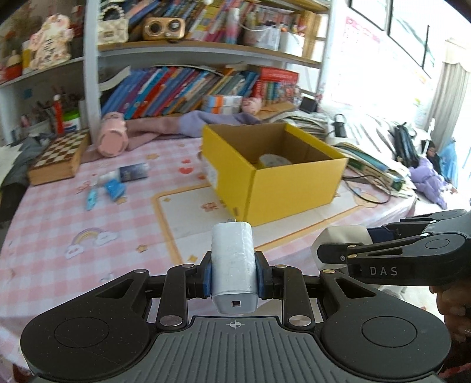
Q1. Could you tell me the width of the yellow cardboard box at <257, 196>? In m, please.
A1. 0.30 m, roughly.

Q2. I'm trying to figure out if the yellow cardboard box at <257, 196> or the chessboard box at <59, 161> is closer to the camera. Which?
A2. The yellow cardboard box is nearer the lens.

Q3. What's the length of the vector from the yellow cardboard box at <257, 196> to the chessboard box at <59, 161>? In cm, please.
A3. roughly 50 cm

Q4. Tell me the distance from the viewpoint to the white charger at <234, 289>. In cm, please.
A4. 11 cm from the camera.

